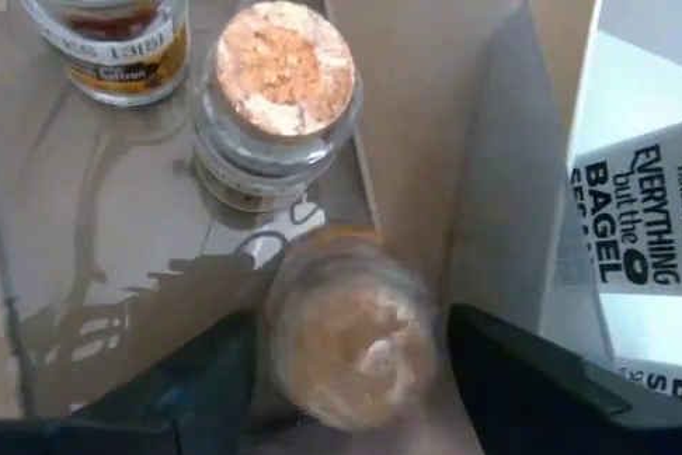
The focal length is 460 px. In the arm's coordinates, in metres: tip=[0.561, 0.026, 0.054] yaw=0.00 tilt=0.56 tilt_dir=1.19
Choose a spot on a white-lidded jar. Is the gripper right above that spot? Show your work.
White-lidded jar: pixel (664, 187)
Spot straight below the gripper: (349, 330)
Error right in the image ≈ 0.070 m
Error up in the image ≈ 0.033 m
Image right, in the arm's axes = (cos(yaw), sin(yaw)) = (cos(0.00), sin(0.00)) = (1.000, 0.000)
Image up, in the arm's axes = (-sin(yaw), cos(yaw)) = (0.000, 1.000)
Move = error right · image right + error up · image up = 0.070 · (1.000, 0.000) + 0.033 · (0.000, 1.000) = (0.070, 0.033) m
Target = tip + move = (0.561, 0.026) + (0.070, 0.033) = (0.631, 0.059) m
Distance to move = √(0.070² + 0.033²) = 0.077 m
Lined up (within 0.02 m)? 0.077 ≥ 0.02, so no
